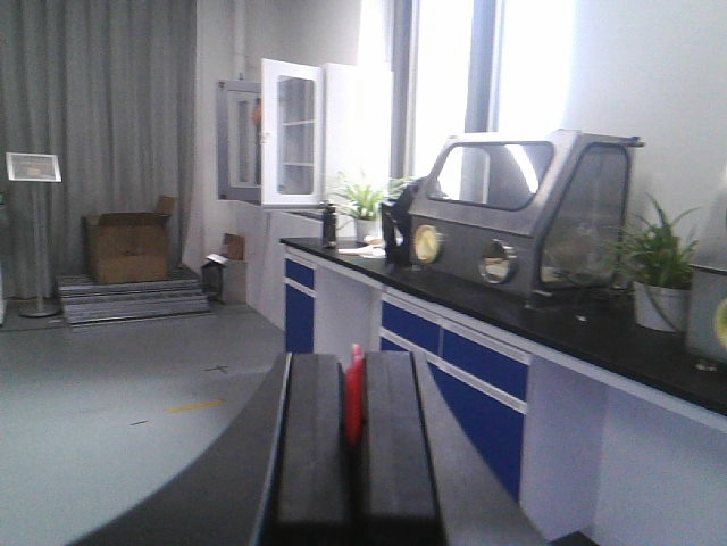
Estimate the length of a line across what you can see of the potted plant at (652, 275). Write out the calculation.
Actual size ≈ 33.5 cm
Edge pixels: (646, 326), (661, 207)
Size in the image = √((661 − 646)² + (326 − 207)²) = 120 px
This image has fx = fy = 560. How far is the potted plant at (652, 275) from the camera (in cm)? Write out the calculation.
Distance from the camera = focal length × actual size ÷ size in the image = 560 × 33.5 ÷ 120 = 156.3 cm
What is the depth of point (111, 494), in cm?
192.3
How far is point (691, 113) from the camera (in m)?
1.782
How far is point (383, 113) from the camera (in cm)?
327.0
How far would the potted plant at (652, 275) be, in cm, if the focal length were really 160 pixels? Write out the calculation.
Distance from the camera = focal length × actual size ÷ size in the image = 160 × 33.5 ÷ 120 = 44.7 cm
